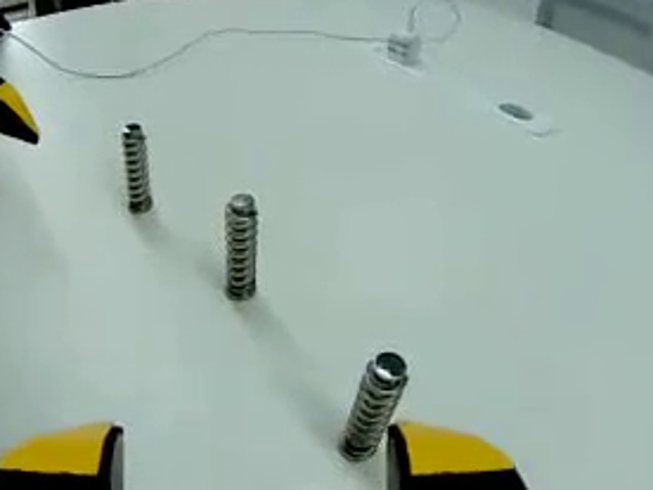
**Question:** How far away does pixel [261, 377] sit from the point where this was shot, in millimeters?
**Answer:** 223 millimeters

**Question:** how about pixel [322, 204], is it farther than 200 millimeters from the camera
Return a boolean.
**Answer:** True

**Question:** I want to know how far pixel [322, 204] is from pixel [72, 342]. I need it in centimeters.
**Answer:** 18.4 centimeters

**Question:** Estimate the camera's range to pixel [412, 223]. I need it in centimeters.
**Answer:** 33.1 centimeters

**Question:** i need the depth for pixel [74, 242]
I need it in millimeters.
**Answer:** 274 millimeters

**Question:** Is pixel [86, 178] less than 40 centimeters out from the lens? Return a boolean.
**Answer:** True

